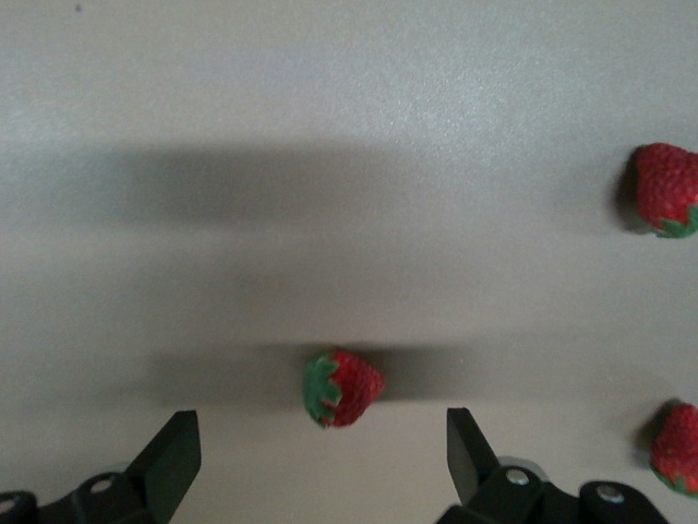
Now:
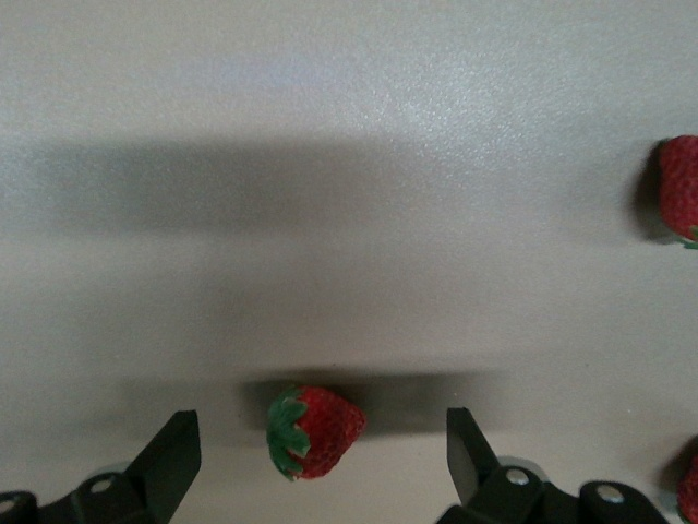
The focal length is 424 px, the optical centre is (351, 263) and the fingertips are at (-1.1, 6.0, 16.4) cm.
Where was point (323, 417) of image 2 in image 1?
[352, 374]
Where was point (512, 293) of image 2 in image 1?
[511, 274]
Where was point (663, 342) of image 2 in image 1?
[640, 318]
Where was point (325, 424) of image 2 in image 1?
[354, 379]
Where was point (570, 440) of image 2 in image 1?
[559, 403]
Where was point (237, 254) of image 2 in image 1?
[257, 245]
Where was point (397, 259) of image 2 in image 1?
[414, 243]
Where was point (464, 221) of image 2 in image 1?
[471, 211]
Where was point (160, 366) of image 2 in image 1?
[187, 342]
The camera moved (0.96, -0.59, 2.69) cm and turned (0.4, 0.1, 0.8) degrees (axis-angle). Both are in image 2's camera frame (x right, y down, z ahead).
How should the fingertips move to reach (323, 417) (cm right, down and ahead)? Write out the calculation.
In image 1: (352, 374)
Lens distortion: small
Corrected for the turn = (352, 374) rotated by (-0.4, -0.1, -0.8) degrees = (353, 377)
Parallax in y = 377 - 417 = -40 px
Pixels from centre = 377 - 263 = 114 px
Depth = (focal length · move down - pixels from centre · move ahead) / parallax = (424 · (-0.59) - 114 · 2.69) / (-40) = (-250.16 - 306.66) / (-40) = -556.82 / (-40) = 13.9 cm
Right of the camera = (x - centre x) · depth / focal length = (323 - 351) · 13.9 / 424 = -0.9 cm
Down from the camera = (y - centre y) · depth / focal length = (417 - 263) · 13.9 / 424 = 5.0 cm
Offset = (right, down, depth) - fingertips = (-0.9, 5.0, 13.9) - (-1.1, 6.0, 16.4) = (0.2, -1.0, -2.5) cm
Would the fingertips close on that exact spot? maybe
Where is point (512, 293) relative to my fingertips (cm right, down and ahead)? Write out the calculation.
In image 1: (511, 274)
Lens distortion: small
Corrected for the turn = (511, 274) rotated by (-0.4, -0.1, -0.8) degrees = (510, 275)
Parallax in y = 275 - 293 = -18 px
Pixels from centre = 275 - 263 = 12 px
Depth = (focal length · move down - pixels from centre · move ahead) / parallax = (424 · (-0.59) - 12 · 2.69) / (-18) = (-250.16 - 32.28) / (-18) = -282.44 / (-18) = 15.7 cm
Right of the camera = (x - centre x) · depth / focal length = (512 - 351) · 15.7 / 424 = 6.0 cm
Down from the camera = (y - centre y) · depth / focal length = (293 - 263) · 15.7 / 424 = 1.1 cm
Offset = (right, down, depth) - fingertips = (6.0, 1.1, 15.7) - (-1.1, 6.0, 16.4) = (7.1, -4.9, -0.7) cm
Would the fingertips close on that exact spot? no
